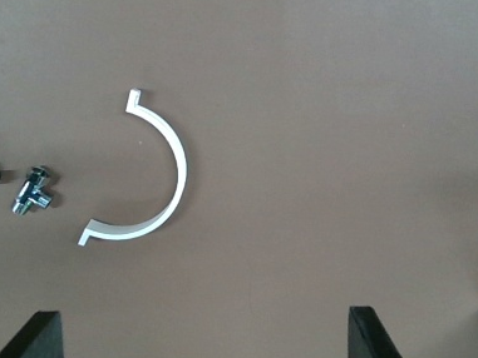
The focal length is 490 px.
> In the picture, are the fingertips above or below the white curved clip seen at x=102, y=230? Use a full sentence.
In the picture, the fingertips are below the white curved clip seen at x=102, y=230.
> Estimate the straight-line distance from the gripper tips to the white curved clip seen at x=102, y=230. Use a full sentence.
Distance from the claw tips to the white curved clip seen at x=102, y=230 is estimated at 43cm.
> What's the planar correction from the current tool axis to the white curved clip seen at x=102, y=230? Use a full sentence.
The in-plane displacement from the gripper axis to the white curved clip seen at x=102, y=230 amounts to 15cm to the left and 8cm down.
